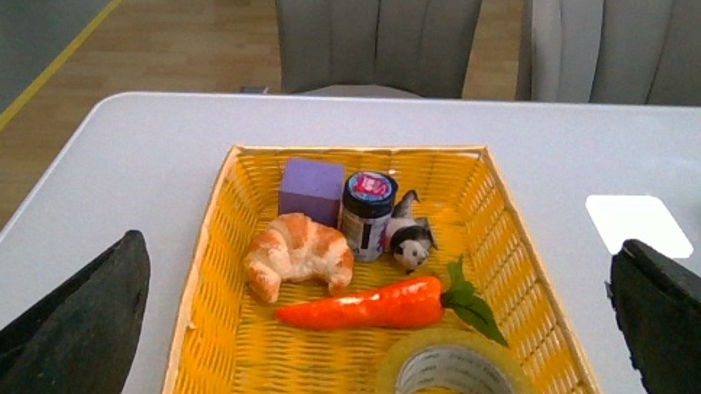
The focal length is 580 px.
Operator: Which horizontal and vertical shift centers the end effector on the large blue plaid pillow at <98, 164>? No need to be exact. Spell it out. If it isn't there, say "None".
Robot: None
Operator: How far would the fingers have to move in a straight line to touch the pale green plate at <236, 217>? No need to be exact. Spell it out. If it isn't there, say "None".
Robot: None
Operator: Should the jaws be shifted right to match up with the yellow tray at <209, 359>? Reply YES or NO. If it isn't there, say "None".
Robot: NO.
